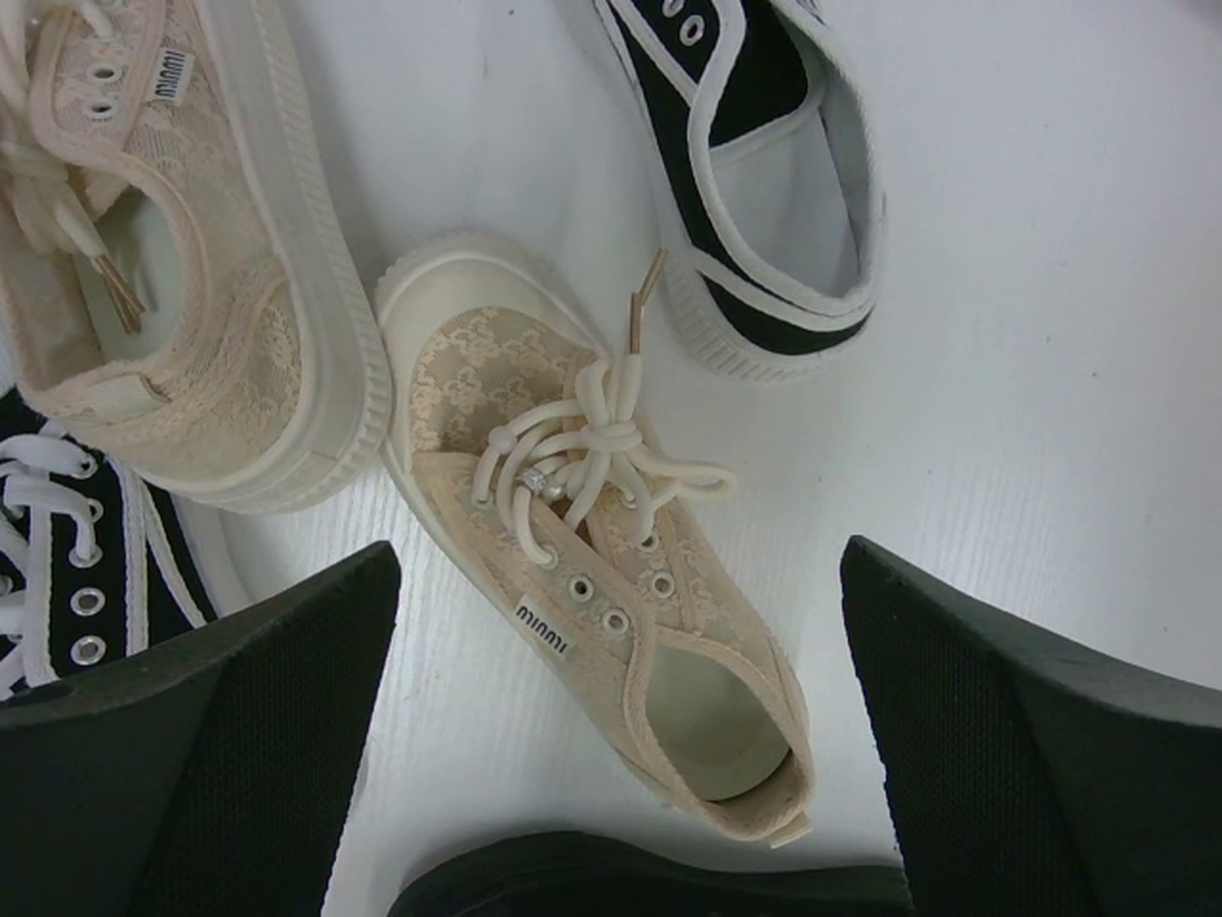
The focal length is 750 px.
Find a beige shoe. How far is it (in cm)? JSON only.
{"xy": [524, 463], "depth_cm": 25.4}
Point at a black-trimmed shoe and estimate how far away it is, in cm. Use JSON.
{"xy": [757, 128], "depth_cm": 27.6}
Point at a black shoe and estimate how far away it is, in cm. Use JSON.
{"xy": [566, 874], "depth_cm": 30.1}
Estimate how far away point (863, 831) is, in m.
0.345
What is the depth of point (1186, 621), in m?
0.358
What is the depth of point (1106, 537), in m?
0.349
